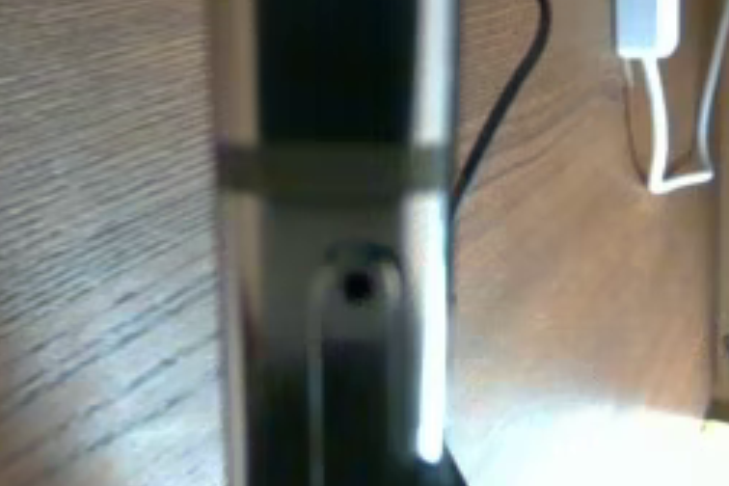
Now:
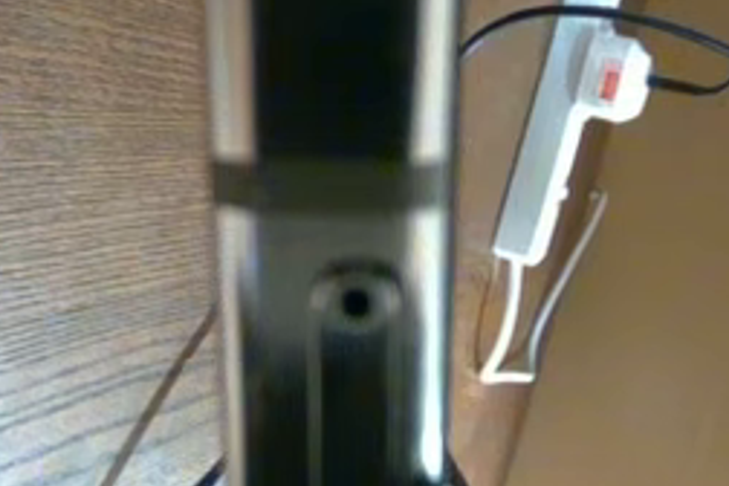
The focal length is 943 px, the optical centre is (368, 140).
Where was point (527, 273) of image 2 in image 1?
[666, 67]
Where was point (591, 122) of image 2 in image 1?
out of view
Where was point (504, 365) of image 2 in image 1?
[673, 171]
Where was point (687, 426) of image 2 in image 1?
out of view
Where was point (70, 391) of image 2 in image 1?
[143, 317]
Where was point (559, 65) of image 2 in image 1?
out of view
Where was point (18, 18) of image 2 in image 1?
out of view
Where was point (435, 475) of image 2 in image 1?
on the gripper
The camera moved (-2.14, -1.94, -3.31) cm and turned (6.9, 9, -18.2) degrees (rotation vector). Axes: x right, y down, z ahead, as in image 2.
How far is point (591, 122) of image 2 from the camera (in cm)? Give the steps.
In image 1: out of view, so can't triangulate
Depth ≈ 83.2 cm
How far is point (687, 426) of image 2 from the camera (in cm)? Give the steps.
In image 1: out of view, so can't triangulate
Depth ≈ 89.7 cm
